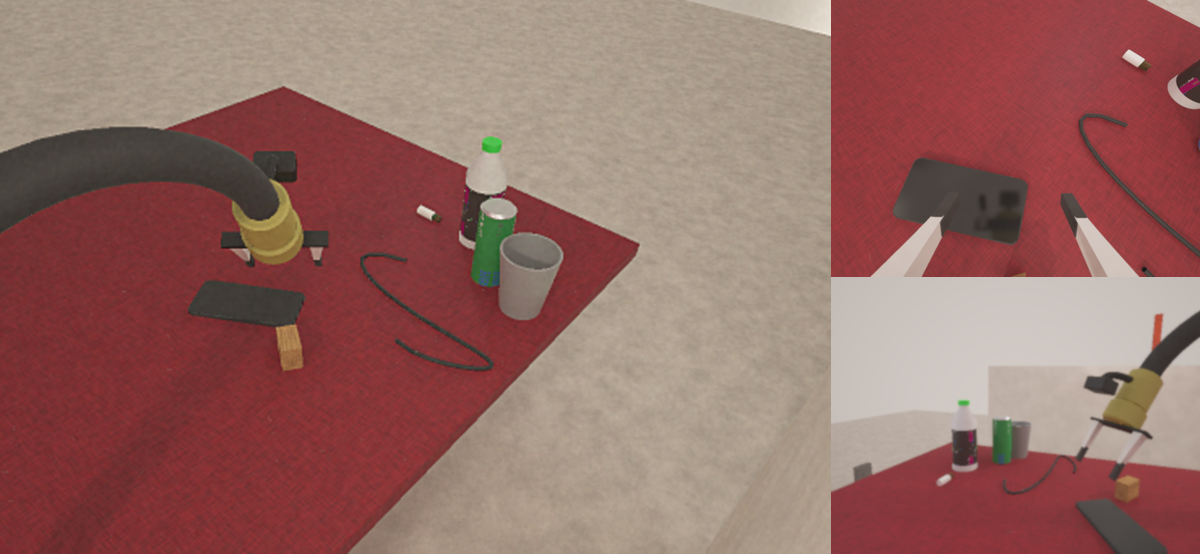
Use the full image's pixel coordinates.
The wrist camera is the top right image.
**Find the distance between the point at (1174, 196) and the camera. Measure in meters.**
0.21 m

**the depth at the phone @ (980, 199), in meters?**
0.19 m

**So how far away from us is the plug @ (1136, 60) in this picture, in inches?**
11 in

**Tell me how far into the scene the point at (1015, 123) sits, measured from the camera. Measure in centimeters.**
24 cm

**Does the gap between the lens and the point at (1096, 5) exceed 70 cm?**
Nope

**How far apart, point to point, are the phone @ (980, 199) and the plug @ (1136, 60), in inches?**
14 in

